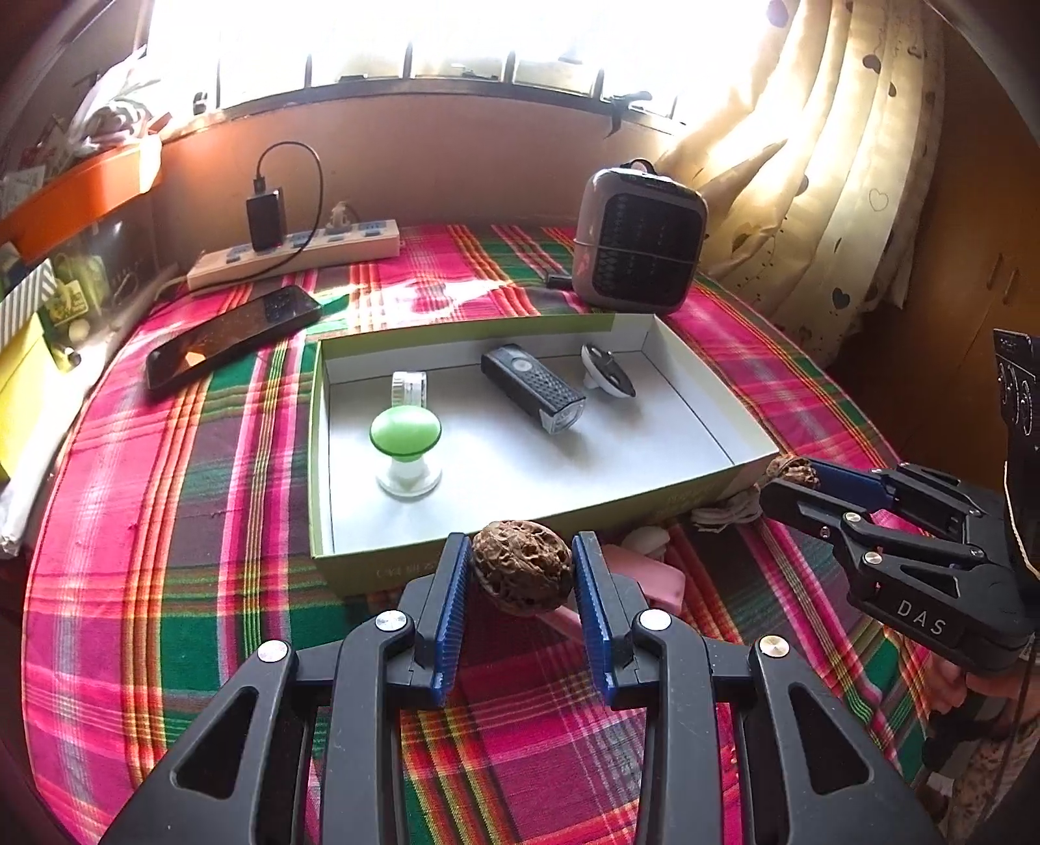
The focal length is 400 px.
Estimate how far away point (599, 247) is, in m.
0.310
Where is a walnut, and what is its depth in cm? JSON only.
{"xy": [521, 564], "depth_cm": 10.1}
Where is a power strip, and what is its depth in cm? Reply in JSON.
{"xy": [359, 242], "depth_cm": 36.6}
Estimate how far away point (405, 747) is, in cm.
11.4
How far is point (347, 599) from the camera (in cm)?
15.2
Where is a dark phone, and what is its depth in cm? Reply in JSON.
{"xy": [283, 312], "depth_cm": 27.6}
